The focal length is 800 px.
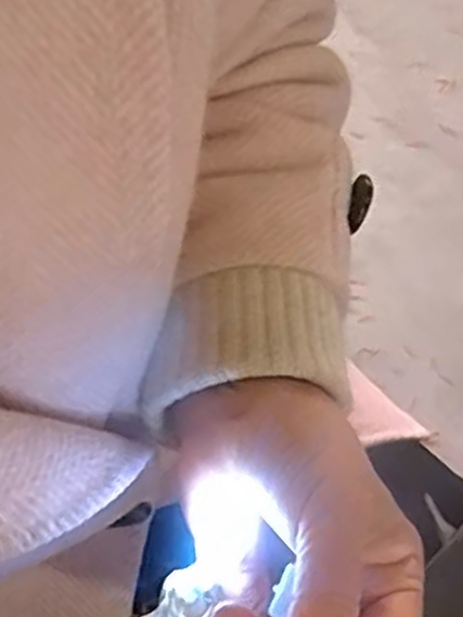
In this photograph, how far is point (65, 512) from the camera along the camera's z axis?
9.82 inches

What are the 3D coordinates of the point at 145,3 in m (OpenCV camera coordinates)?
(-0.022, -0.080, 0.233)

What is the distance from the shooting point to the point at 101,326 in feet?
0.872

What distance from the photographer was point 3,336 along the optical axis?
24.2 cm

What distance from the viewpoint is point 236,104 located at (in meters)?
0.335

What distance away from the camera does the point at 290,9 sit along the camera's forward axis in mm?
355

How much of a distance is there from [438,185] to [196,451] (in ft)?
3.329

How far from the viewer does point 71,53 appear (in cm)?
23.0

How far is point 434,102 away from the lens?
1261 millimetres

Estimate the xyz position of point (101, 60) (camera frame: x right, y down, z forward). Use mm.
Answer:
(-34, -65, 234)

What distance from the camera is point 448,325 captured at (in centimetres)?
112.6

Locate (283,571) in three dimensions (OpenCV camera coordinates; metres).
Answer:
(0.017, 0.089, 0.257)

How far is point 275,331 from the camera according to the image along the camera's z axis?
0.286 meters
